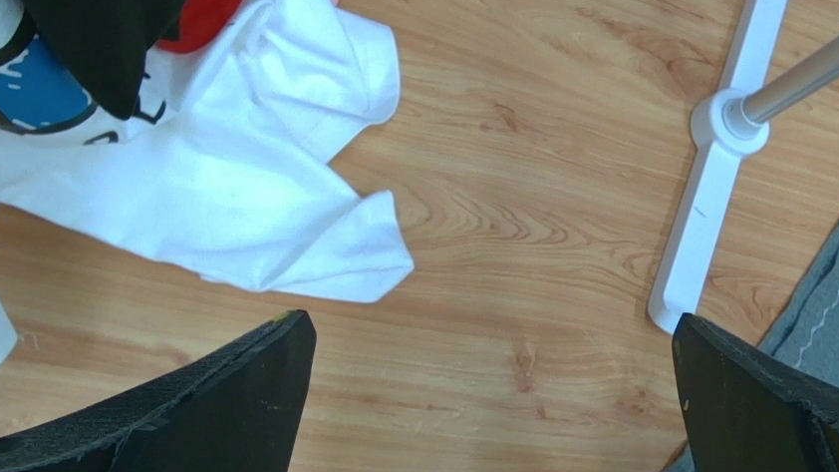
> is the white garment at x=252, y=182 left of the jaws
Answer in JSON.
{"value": true}
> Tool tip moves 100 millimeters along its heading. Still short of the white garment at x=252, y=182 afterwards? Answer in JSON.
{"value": true}
